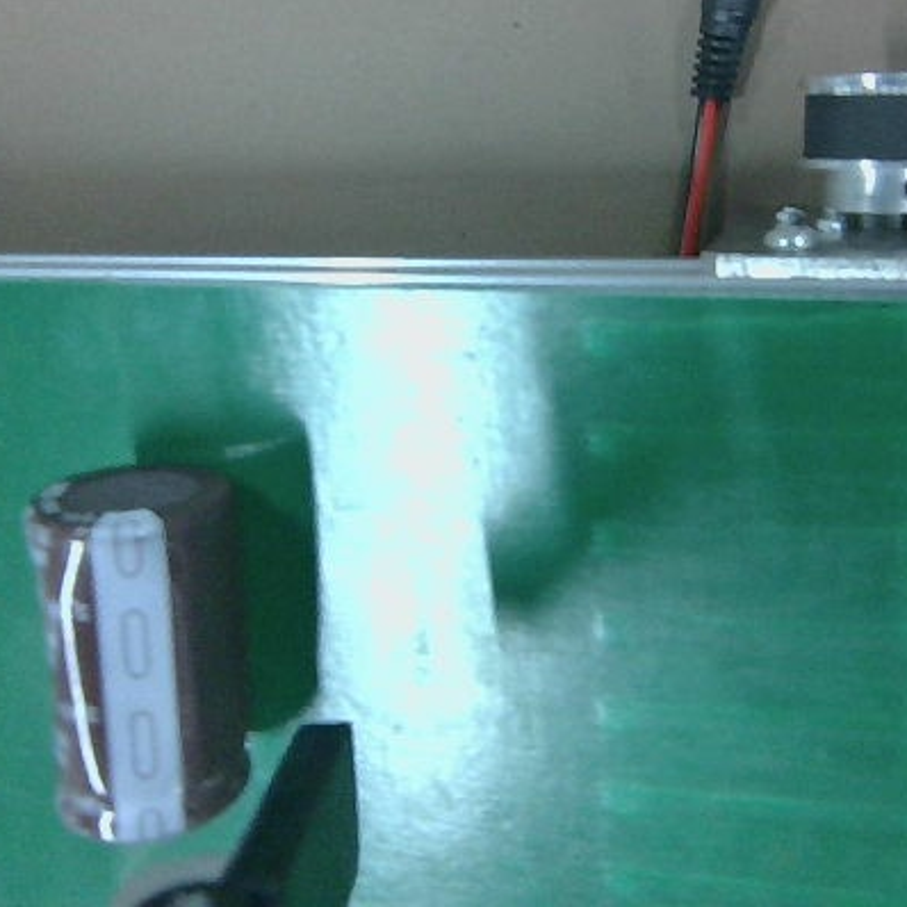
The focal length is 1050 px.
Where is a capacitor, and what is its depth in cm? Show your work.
Pixel: (135, 552)
Endpoints: (125, 468), (166, 835)
Apparent size = √((166 − 125)² + (835 − 468)²) = 369 px
Real size ≈ 5.8 cm
Depth = focal length × real size ÷ apparent size = 1050 × 5.8 ÷ 369 = 16.5 cm
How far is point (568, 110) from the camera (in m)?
0.214
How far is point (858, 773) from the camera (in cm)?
15.6
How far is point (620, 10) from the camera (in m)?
0.208
